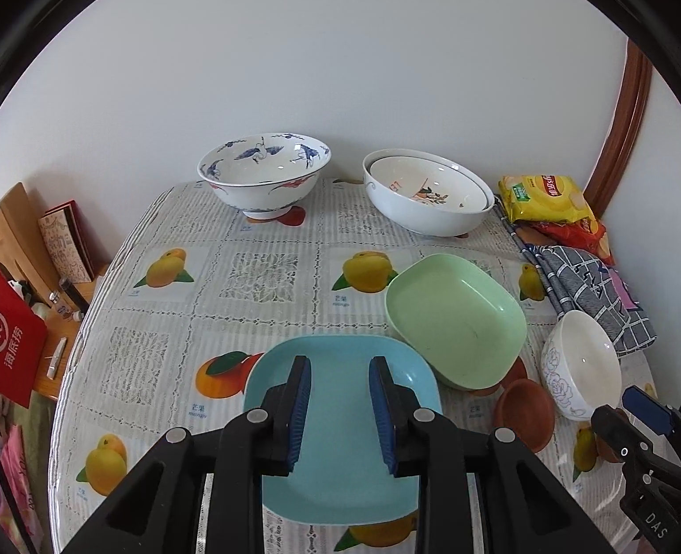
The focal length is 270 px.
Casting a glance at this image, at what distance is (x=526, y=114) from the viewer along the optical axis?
0.36 metres

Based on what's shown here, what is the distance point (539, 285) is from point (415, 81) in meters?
0.37

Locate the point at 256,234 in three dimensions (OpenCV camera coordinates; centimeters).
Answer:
(-10.8, -5.6, 33.8)

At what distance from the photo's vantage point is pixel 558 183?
35.4 cm

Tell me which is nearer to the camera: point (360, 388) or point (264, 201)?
point (360, 388)

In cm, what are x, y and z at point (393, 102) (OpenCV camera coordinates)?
(8.6, -28.9, 37.5)

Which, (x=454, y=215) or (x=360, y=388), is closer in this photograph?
(x=360, y=388)

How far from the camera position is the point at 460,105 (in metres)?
0.37

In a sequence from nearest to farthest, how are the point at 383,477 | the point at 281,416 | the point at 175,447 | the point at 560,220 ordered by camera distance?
the point at 175,447 → the point at 281,416 → the point at 383,477 → the point at 560,220

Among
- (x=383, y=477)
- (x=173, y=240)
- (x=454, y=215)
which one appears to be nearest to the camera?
(x=383, y=477)

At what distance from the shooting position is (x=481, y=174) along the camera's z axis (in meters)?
0.47

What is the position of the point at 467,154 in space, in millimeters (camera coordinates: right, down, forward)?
(240, -236, 440)

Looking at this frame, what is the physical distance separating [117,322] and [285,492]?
0.25 metres

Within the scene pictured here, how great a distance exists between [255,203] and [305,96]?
21.5 cm

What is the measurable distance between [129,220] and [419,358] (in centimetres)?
63.1

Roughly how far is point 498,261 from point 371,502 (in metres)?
0.33

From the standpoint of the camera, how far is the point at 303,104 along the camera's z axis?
371 millimetres

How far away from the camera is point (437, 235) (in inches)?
13.39

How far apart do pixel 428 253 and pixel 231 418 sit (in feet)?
0.93

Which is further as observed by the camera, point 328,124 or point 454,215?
point 328,124

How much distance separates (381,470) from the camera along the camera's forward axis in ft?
0.53

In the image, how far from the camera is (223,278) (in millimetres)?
284

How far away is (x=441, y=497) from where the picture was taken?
0.04 meters
